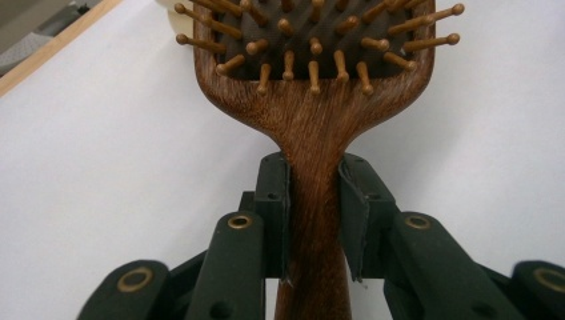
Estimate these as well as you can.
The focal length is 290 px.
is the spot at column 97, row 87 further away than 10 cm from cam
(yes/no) yes
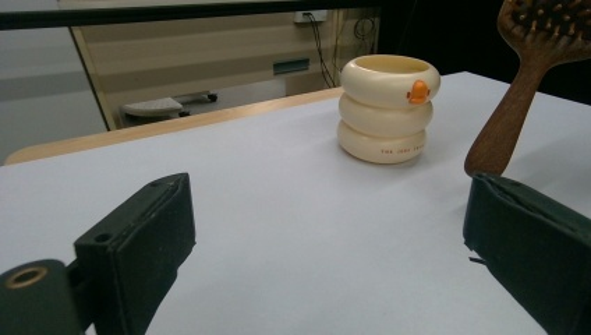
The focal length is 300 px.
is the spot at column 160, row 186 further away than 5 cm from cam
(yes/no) yes
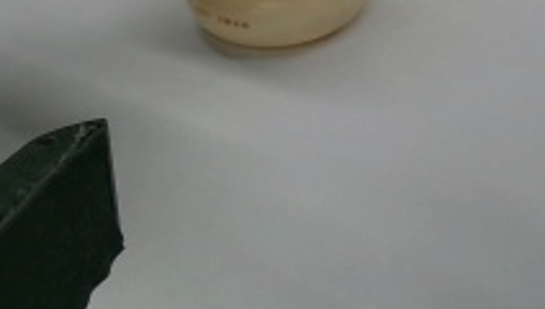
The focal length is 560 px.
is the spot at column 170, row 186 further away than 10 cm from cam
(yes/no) yes
